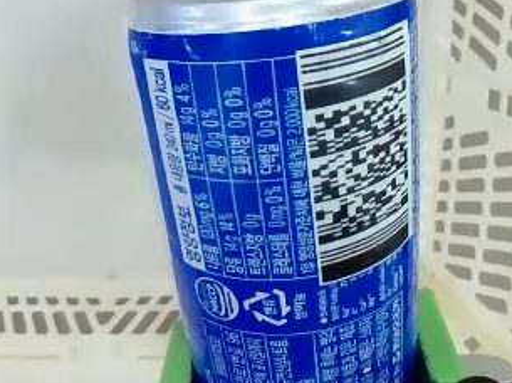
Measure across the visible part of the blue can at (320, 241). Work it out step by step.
Real span ≈ 4.5 cm
Edges: (171, 245), (416, 240)
Span in the image = sqrt((416 - 171)^2 + (245 - 240)^2) = 245 px
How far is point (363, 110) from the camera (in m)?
0.091
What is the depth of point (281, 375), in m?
0.107
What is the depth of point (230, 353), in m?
0.109
